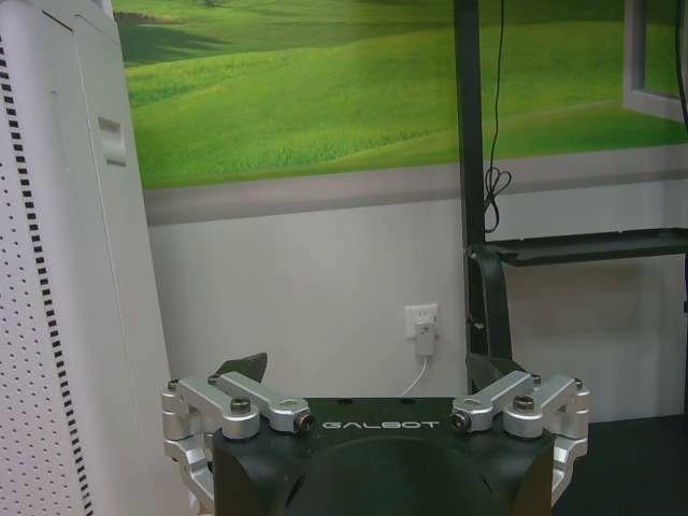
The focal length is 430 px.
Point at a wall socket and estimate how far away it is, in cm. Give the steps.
Location: (421, 312)
Edges: (405, 321), (438, 321)
Apparent span = 438 - 405 = 33 px
Real span: about 8.0 cm
Distance from the camera = focal length * real span / apparent span = 430 * 8.0 / 33 = 104.2 cm
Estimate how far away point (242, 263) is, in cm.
103.0
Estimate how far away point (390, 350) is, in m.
1.08
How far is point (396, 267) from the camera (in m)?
1.04
